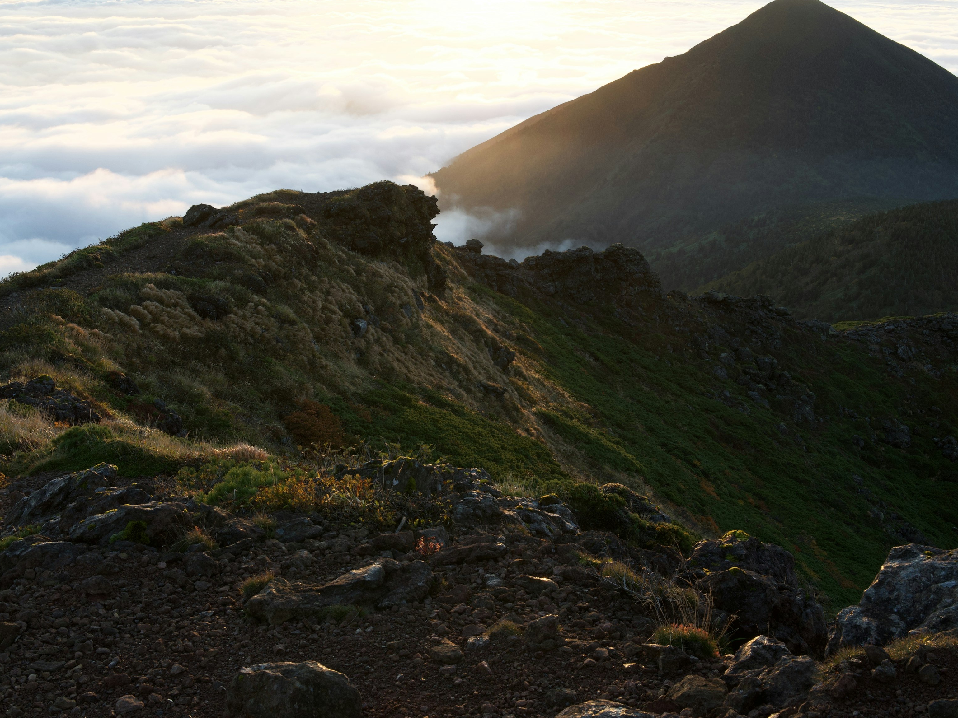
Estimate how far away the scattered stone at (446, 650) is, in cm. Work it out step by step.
Endpoints: (428, 654), (463, 654)
Real size ≈ 36.8 cm
Size in pixels = 463 - 428 = 35 px
Focal length ≈ 660 px
Distance = focal length * real size / size in pixels = 660 * 36.8 / 35 = 693.9 cm
